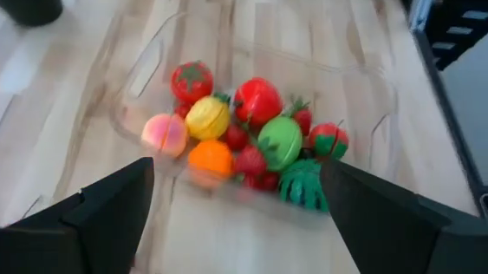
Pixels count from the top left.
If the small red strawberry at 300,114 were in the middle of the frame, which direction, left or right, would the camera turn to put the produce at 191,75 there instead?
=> left
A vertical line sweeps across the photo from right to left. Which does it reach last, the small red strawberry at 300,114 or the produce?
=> the produce
